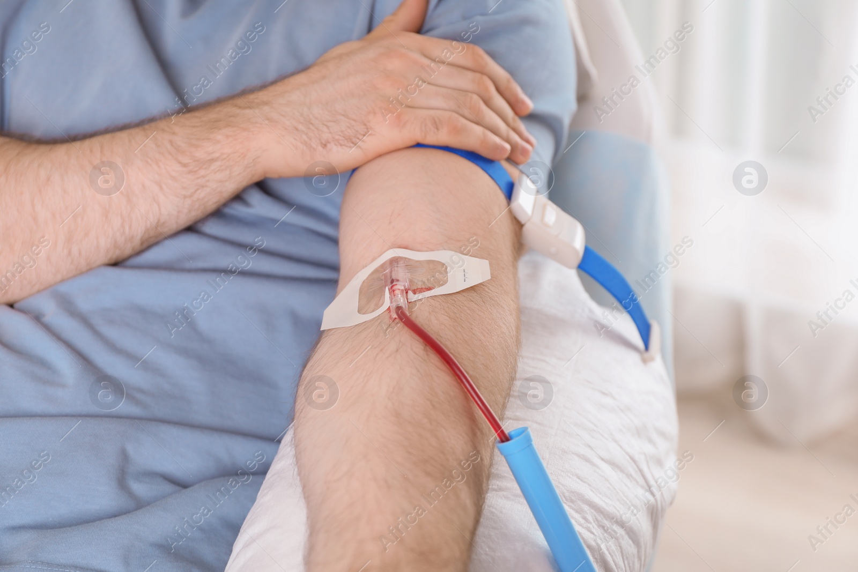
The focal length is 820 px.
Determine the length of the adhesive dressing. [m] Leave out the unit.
0.092
